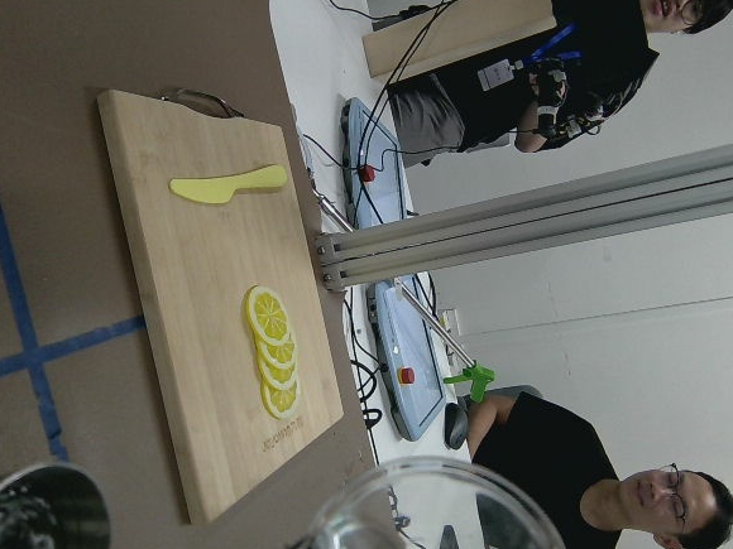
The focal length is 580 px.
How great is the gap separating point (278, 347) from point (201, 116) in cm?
21.9

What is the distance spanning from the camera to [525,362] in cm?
259.2

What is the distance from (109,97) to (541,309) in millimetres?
2319

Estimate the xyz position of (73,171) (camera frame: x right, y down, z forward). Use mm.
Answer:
(-202, -72, 405)

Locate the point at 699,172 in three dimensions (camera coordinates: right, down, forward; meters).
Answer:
(0.303, -0.093, 0.528)

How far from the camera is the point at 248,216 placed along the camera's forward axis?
0.552 m

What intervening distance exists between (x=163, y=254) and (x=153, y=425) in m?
0.127

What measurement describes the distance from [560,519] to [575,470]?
136 mm

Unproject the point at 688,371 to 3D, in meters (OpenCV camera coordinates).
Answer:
(1.293, 0.391, 2.343)

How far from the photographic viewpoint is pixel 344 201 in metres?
1.036

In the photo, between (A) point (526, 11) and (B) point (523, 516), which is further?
(A) point (526, 11)

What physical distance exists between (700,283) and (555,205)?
2.030 metres

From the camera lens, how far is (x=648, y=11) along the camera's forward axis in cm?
133.3

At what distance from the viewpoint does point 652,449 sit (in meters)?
2.451

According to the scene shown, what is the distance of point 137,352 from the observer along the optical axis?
0.427 metres

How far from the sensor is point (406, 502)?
16.3 cm

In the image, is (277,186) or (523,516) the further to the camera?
(277,186)

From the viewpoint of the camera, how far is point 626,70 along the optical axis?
109.2 centimetres

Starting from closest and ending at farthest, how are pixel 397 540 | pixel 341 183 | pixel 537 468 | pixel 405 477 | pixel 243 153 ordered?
pixel 397 540 < pixel 405 477 < pixel 243 153 < pixel 341 183 < pixel 537 468

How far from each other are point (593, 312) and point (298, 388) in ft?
6.989

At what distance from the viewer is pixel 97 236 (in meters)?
0.414

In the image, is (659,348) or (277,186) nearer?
(277,186)

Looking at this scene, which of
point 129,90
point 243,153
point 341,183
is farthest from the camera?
point 341,183
